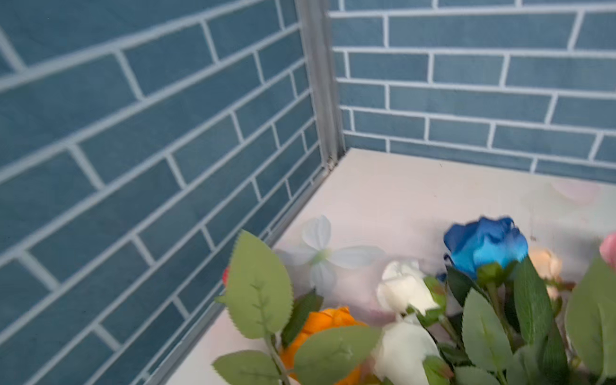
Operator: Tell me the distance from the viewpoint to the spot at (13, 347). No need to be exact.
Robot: roughly 243 mm
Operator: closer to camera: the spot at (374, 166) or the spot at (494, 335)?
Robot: the spot at (494, 335)
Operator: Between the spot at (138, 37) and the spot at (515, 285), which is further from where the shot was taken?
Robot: the spot at (138, 37)
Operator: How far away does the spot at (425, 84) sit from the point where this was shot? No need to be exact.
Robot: roughly 443 mm
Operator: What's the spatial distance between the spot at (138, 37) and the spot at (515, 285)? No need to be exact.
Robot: roughly 356 mm
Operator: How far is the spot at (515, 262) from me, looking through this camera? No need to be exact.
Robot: roughly 231 mm
